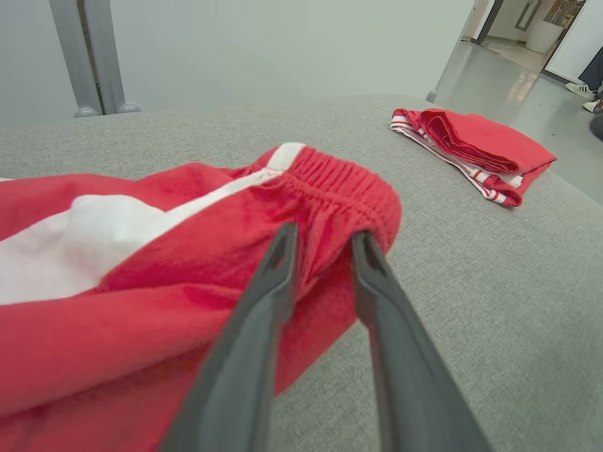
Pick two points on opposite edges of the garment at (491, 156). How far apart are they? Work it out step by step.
Real size ≈ 15.5 cm
Endpoints: (427, 109), (530, 184)
Size in the image = √((530 − 427)² + (184 − 109)²) = 127 px
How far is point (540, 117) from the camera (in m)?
2.220
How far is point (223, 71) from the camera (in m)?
0.629
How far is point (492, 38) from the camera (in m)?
3.736
